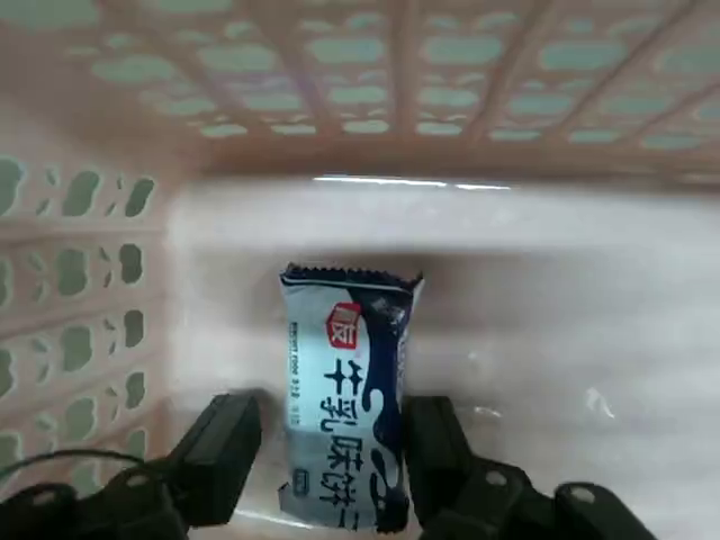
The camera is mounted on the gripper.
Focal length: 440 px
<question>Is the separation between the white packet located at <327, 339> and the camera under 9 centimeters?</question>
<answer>no</answer>
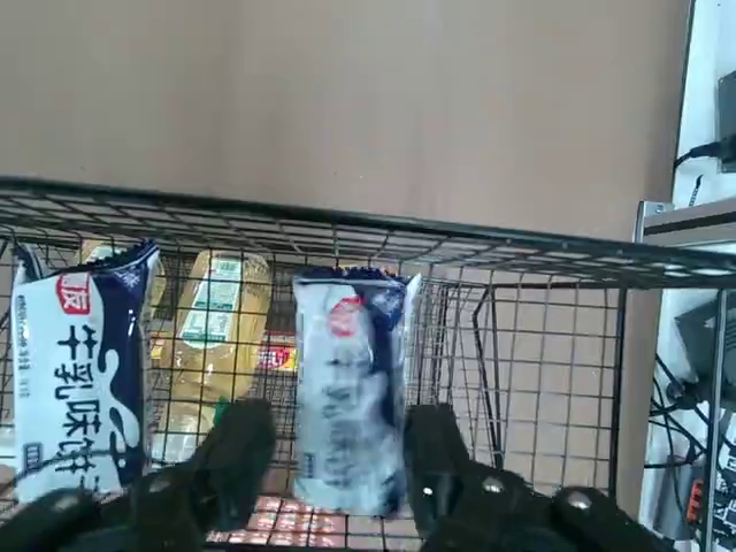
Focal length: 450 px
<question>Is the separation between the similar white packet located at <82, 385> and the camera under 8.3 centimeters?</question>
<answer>no</answer>
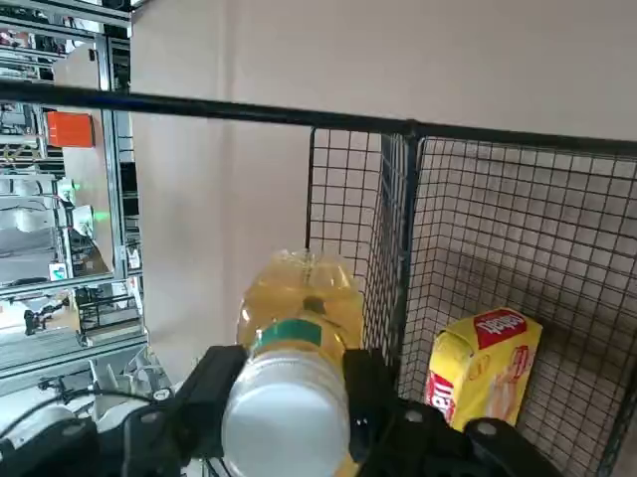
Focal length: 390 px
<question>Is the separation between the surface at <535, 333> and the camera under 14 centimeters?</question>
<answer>no</answer>
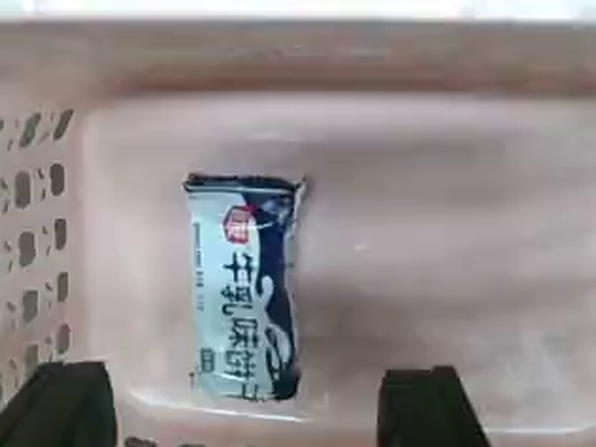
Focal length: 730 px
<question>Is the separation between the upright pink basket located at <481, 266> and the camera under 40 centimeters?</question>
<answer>yes</answer>
